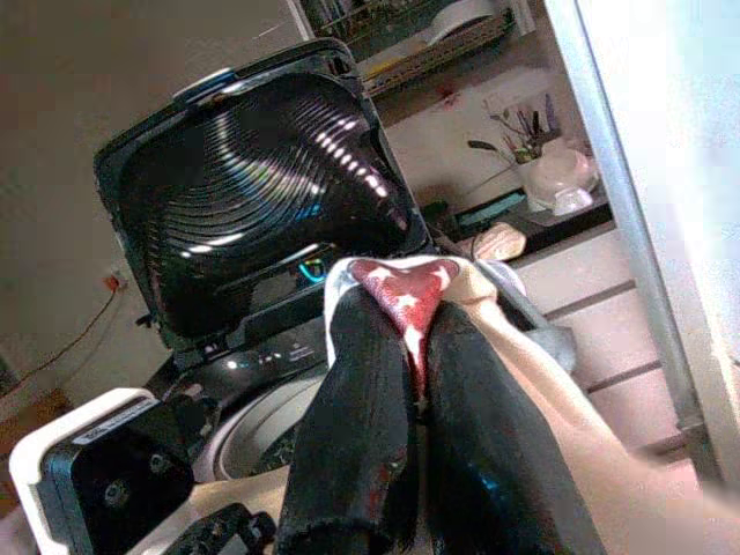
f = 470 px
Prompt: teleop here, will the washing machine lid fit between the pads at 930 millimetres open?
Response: yep

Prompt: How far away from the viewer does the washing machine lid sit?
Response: 707 millimetres

